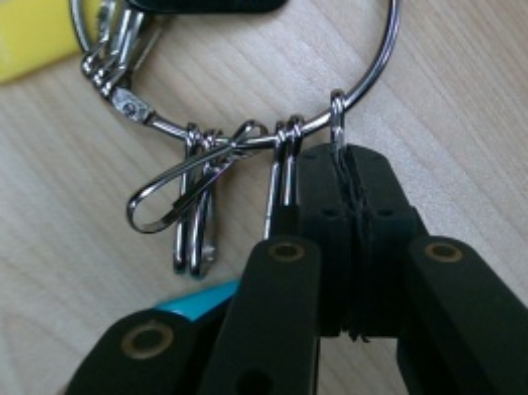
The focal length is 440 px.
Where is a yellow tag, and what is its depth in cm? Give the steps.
Position in the image: (13, 37)
Edge pixels: (4, 2), (32, 69)
Size in the image = √((32 - 4)² + (69 - 2)²) = 73 px
Actual size ≈ 2.0 cm
Depth = focal length × actual size / size in the image = 440 × 2.0 / 73 = 12.1 cm
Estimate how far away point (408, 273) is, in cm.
7.2
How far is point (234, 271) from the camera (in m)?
0.124
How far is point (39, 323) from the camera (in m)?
0.118
